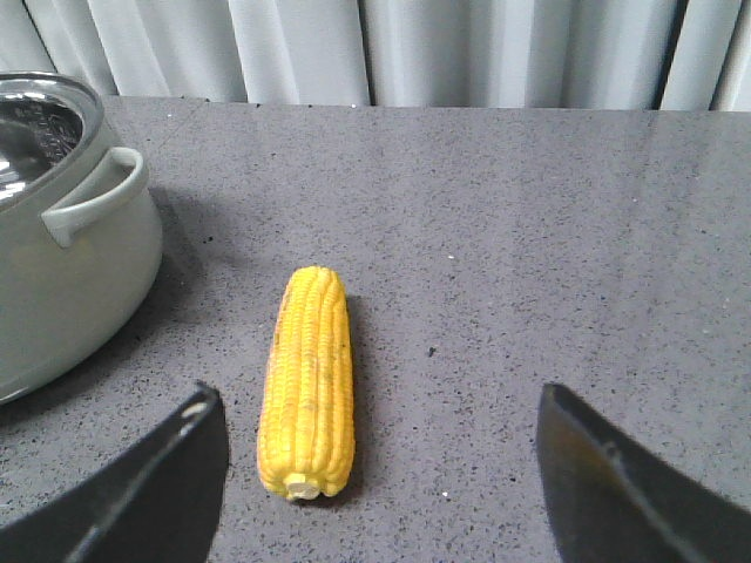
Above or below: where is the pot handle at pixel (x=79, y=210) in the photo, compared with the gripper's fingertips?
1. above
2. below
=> 1. above
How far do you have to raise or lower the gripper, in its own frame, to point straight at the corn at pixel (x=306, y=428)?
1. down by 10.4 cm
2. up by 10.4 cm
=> 1. down by 10.4 cm
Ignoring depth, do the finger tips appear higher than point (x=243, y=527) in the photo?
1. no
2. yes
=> 2. yes
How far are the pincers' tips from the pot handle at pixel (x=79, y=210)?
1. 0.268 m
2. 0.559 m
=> 1. 0.268 m
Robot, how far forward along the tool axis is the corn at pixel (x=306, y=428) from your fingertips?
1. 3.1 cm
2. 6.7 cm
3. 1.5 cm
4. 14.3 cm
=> 4. 14.3 cm
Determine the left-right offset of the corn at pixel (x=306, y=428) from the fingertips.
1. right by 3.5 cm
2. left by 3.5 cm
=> 2. left by 3.5 cm
